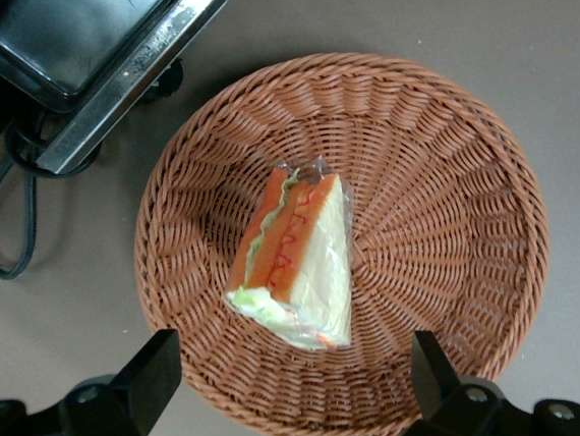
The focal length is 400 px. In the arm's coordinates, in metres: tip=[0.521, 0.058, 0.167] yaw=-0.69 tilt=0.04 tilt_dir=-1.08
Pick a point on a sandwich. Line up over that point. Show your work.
Sandwich: pixel (293, 261)
Where the gripper would land: (301, 299)
Offset right in the image ≈ -0.004 m
Offset up in the image ≈ 0.016 m
Image right, in the arm's axes = (cos(yaw), sin(yaw)) = (cos(-0.69), sin(-0.69)) = (0.771, -0.637)
Image up, in the arm's axes = (-sin(yaw), cos(yaw)) = (0.637, 0.771)
Move = offset right · image right + offset up · image up = -0.004 · (0.771, -0.637) + 0.016 · (0.637, 0.771) = (0.007, 0.015) m
Target = tip + move = (0.521, 0.058) + (0.007, 0.015) = (0.528, 0.073) m
Length of the move = √(0.007² + 0.015²) = 0.017 m
Already lined up (within 0.02 m)? 0.017 < 0.02, so yes
